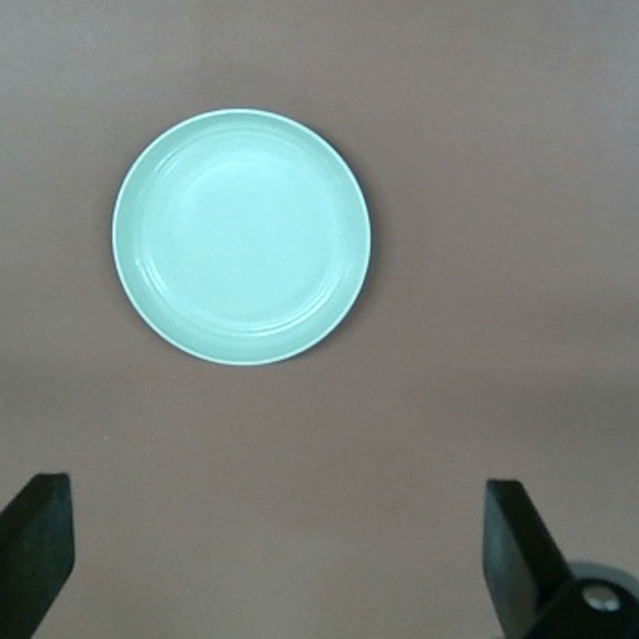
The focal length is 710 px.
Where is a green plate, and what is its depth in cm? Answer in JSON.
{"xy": [240, 216], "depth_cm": 55.6}
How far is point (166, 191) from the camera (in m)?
0.551
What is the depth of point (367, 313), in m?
0.568
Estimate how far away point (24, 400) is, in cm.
59.1
